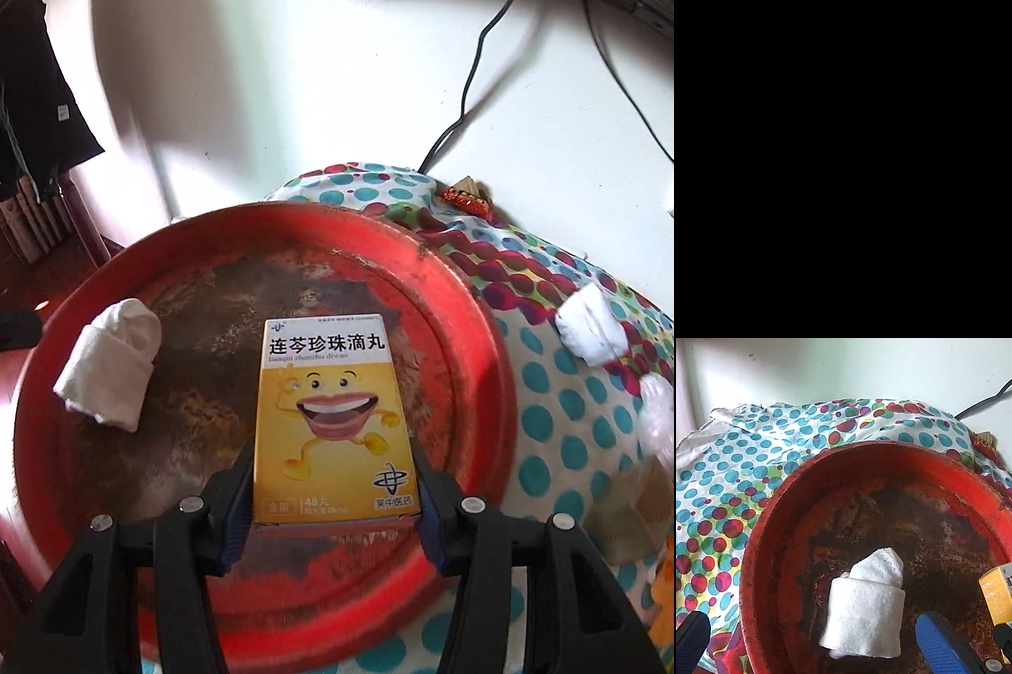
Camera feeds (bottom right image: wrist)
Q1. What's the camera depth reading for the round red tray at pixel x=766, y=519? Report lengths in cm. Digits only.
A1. 18.2

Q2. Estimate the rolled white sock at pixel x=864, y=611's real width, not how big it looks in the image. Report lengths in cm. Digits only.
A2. 5.2

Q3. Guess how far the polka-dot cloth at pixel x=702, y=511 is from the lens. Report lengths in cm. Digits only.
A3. 33.5

